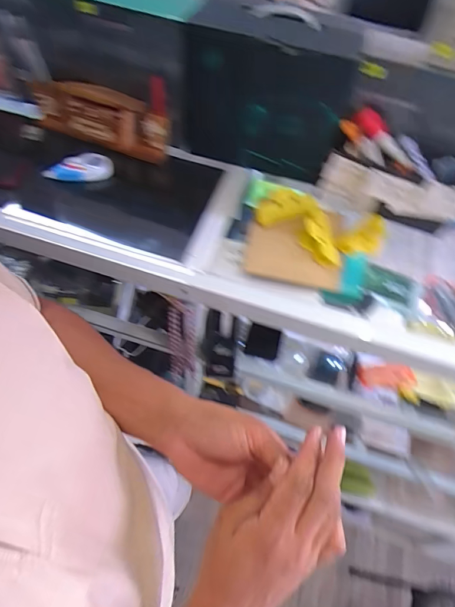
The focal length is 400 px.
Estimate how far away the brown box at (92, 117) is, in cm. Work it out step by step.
Opposite edges: (31, 90), (169, 137)
Real size ~ 23.4 cm
Size in the image = sqrt((169 - 31)**2 + (137 - 90)**2) = 146 px
Depth = focal length * real size / size in the image = 400 * 23.4 / 146 = 64.1 cm
